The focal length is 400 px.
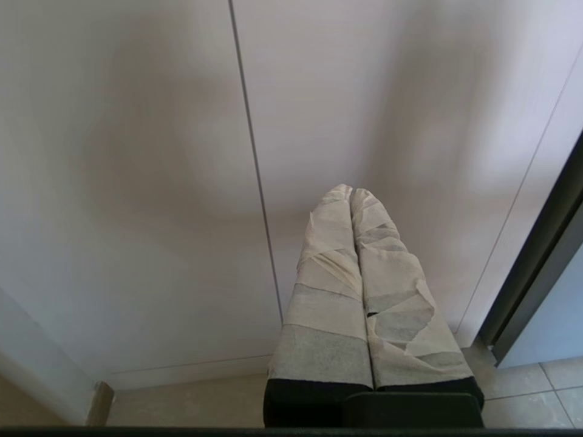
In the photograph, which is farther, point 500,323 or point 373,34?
point 500,323

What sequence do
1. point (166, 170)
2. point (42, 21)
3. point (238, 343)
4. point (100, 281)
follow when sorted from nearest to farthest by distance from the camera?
point (42, 21) → point (166, 170) → point (100, 281) → point (238, 343)

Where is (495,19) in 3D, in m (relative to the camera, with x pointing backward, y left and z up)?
(-0.489, -0.254, 0.249)

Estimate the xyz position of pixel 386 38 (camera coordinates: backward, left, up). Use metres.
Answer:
(-0.495, -0.118, 0.224)

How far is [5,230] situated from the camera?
643mm

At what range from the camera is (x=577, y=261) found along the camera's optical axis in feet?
2.413

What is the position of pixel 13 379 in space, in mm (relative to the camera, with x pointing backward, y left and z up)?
(-734, 492, -285)

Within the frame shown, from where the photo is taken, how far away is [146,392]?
3.692 ft

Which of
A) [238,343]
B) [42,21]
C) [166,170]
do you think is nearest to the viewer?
[42,21]

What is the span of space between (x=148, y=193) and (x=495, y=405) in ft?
3.339

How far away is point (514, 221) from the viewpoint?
767 mm

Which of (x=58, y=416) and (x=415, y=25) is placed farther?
(x=58, y=416)

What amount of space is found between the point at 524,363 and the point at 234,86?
1056mm

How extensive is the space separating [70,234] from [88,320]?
25.2 cm

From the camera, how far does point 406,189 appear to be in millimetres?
676

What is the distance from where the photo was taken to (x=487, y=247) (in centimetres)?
81.8

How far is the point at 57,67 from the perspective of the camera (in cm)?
48.3

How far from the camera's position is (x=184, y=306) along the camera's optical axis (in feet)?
2.765

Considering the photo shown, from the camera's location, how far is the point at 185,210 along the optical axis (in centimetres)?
65.8

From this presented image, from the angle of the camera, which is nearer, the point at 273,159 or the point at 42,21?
the point at 42,21

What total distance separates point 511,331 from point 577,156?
0.496 meters

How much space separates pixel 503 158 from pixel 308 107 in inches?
13.65

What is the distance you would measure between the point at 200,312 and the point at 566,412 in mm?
980
